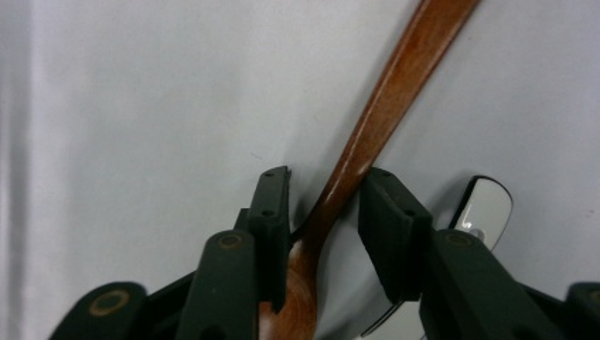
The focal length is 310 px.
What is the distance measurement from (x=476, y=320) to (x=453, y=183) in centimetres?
6.5

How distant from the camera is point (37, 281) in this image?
12.5 centimetres

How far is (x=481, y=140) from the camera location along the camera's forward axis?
0.10 meters

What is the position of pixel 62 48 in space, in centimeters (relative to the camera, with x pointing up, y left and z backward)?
(4.3, 8.3, -10.7)

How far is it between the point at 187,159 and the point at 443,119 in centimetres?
8.9

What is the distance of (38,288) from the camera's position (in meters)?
0.12

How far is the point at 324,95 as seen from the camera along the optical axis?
102 mm

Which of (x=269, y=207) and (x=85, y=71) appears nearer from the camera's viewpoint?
(x=269, y=207)

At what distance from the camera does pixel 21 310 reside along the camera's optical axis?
5.02 inches

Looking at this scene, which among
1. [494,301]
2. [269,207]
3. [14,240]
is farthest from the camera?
[14,240]

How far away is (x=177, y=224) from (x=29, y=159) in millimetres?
62

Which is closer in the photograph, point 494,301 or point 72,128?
point 494,301

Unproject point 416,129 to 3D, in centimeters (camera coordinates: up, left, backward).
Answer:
(1.3, -3.9, -10.1)

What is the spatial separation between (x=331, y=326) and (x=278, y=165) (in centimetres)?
6.5

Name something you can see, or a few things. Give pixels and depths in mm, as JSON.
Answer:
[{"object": "brown wooden spoon", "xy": [396, 85], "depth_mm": 90}, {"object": "white spoon", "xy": [484, 206], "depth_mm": 101}]

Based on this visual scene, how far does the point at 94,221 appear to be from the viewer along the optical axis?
0.386 ft

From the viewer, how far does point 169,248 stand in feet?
0.38

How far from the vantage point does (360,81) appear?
0.10m
